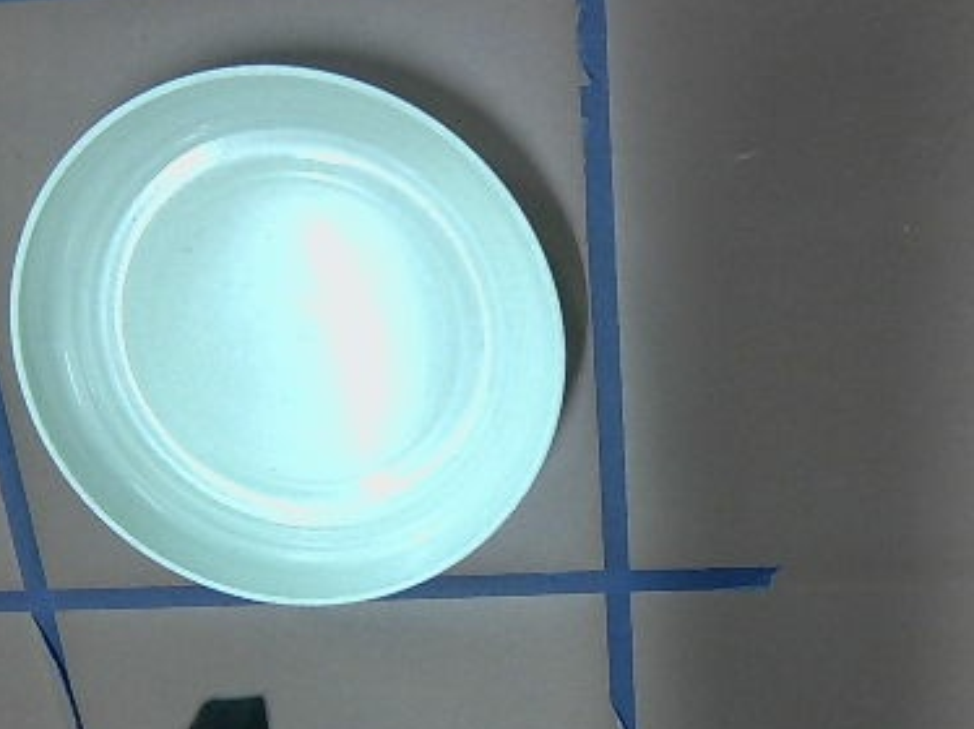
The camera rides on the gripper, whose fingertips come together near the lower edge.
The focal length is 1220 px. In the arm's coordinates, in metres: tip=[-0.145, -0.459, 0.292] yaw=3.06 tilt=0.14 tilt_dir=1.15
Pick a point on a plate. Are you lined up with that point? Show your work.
Plate: pixel (285, 311)
Going straight down, the gripper lands at: (634, 259)
Gap right in the picture ~ -0.126 m
Gap up in the picture ~ -0.016 m
Picture right, in the arm's axes = (cos(yaw), sin(yaw)) = (cos(3.06), sin(3.06)) = (-0.997, 0.082)
Picture up, in the arm's axes = (-sin(yaw), cos(yaw)) = (-0.082, -0.997)
Move = gap right * picture right + gap up * picture up = -0.126 * (-0.997, 0.082) + (-0.016) * (-0.082, -0.997) = (0.127, 0.006) m
Target = tip + move = (-0.145, -0.459) + (0.127, 0.006) = (-0.018, -0.453) m
Distance to move = sqrt(0.127**2 + 0.006**2) = 0.127 m
Lined up (within 0.02 m)? 0.127 >= 0.02, so no
